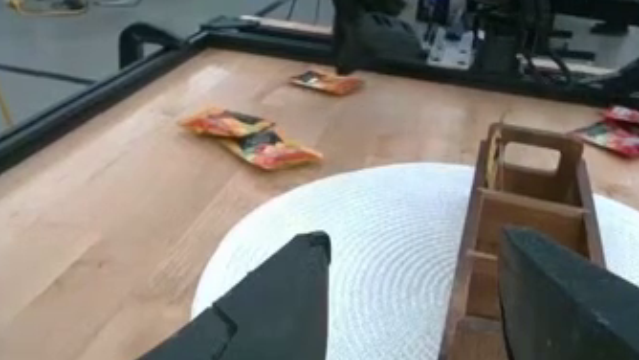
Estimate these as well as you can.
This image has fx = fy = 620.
The camera sees the surface at x=301, y=83 at a depth of 693 mm.
The surface at x=301, y=83 and the surface at x=0, y=265 are 385 mm apart.
The surface at x=423, y=265 is at a depth of 404 mm.
In camera coordinates, the surface at x=377, y=186 has a depth of 496 mm.
The camera sees the surface at x=632, y=48 at a depth of 871 mm.
The surface at x=423, y=265 and the surface at x=337, y=203 are 91 mm apart.
The distance from the camera to the surface at x=0, y=265 is 389 mm.
Seen from the camera, the surface at x=146, y=225 lies at a depth of 432 mm.
